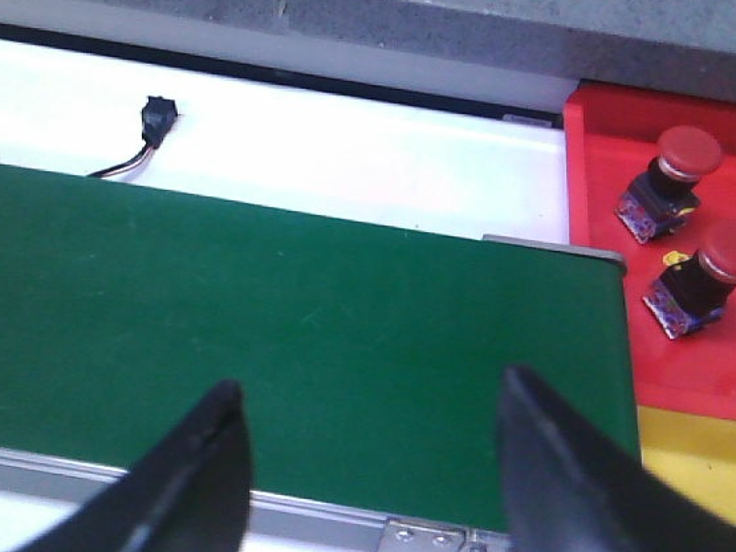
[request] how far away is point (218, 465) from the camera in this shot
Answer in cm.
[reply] 9.0 centimeters
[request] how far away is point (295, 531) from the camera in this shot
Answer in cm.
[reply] 31.5 centimeters
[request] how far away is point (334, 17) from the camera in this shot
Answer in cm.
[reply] 44.5 centimeters
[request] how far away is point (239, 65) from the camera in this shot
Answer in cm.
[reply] 52.0 centimeters
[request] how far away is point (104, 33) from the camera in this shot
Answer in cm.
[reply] 50.5 centimeters
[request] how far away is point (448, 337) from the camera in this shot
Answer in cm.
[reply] 32.1 centimeters
